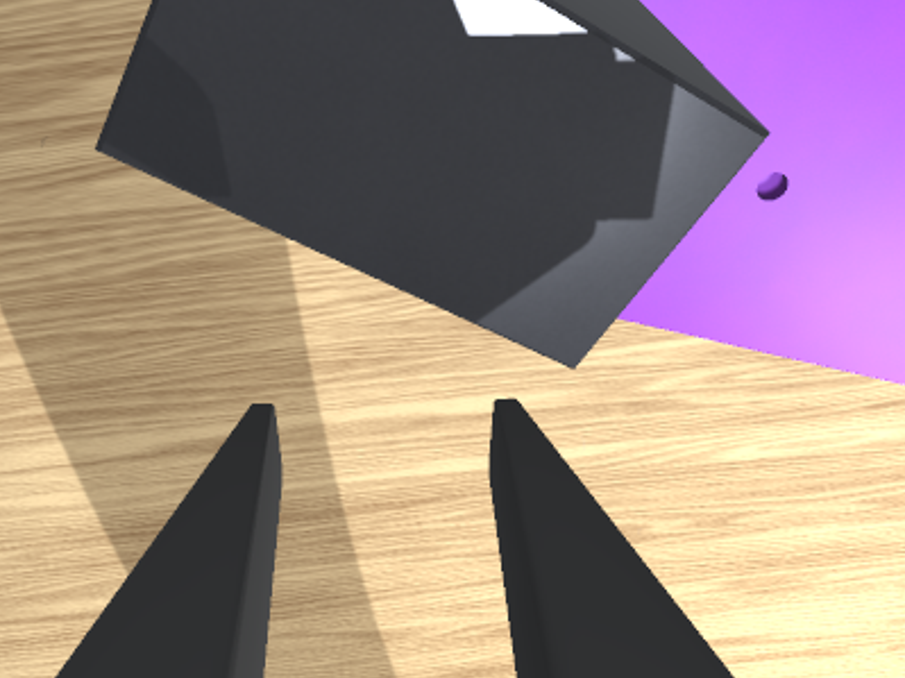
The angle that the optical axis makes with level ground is 55 degrees.
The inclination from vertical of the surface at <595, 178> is 90 degrees.
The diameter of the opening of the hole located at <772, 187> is 0.3 inches.
